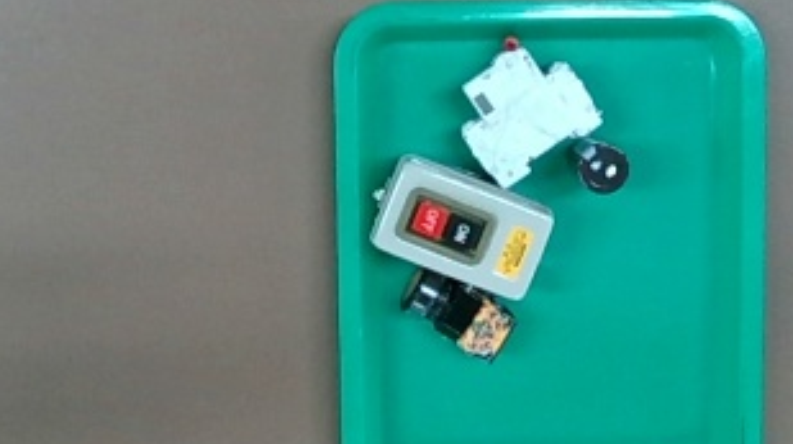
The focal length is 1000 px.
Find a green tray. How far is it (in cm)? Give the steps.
Position in the image: (632, 365)
Opposite edges: (340, 265), (763, 265)
Span in the image = 763 - 340 = 423 px
Real span ≈ 26.3 cm
Distance from the camera = focal length * real span / span in the image = 1000 * 26.3 / 423 = 62.2 cm
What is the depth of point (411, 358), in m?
0.640
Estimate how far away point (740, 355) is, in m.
0.624
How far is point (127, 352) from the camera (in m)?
0.639
